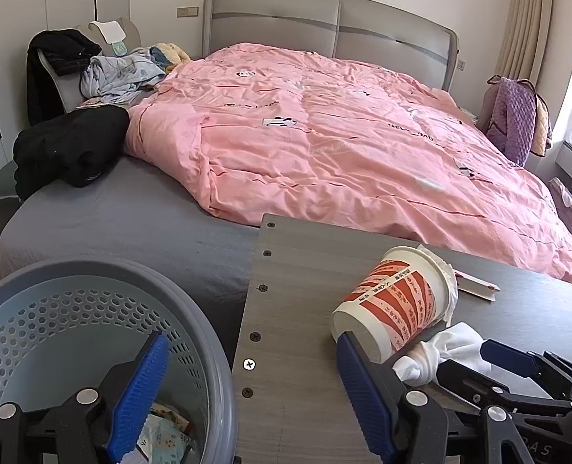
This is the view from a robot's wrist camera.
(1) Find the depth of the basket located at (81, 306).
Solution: 24.3 cm
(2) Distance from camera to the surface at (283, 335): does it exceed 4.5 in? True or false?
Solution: True
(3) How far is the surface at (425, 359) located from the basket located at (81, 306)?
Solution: 31.9 cm
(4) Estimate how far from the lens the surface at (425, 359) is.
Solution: 19.4 cm
